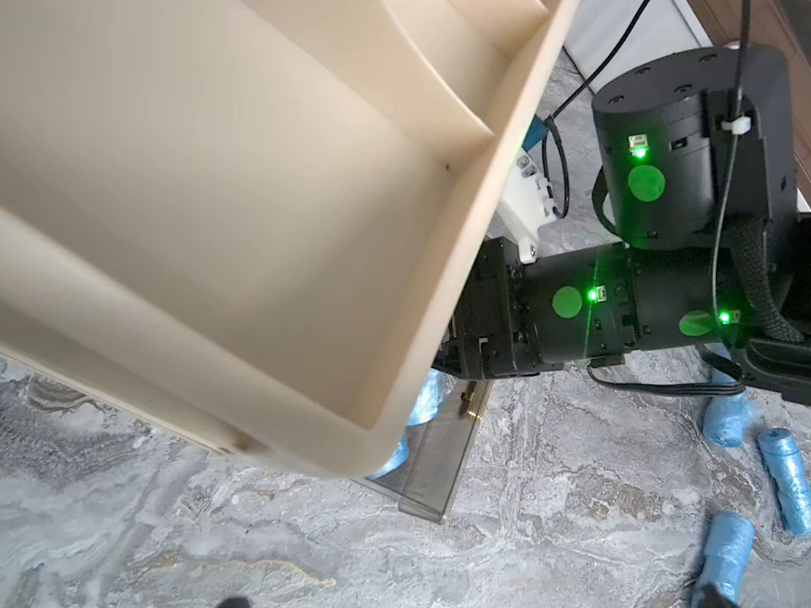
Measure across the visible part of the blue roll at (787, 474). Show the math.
Physical size ≈ 12.0 cm
Edge pixels: (773, 429), (807, 535)
Size in pixels = √((807 - 773)² + (535 - 429)²) = 111 px
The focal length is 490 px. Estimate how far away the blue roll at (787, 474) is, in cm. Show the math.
Depth = focal length × physical size / size in pixels = 490 × 12.0 / 111 = 53.0 cm
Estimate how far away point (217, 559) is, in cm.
30.0
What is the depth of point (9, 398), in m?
0.267
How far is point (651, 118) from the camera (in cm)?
18.5
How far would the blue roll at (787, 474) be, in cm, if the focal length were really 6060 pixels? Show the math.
Depth = focal length × physical size / size in pixels = 6060 × 12.0 / 111 = 655.1 cm
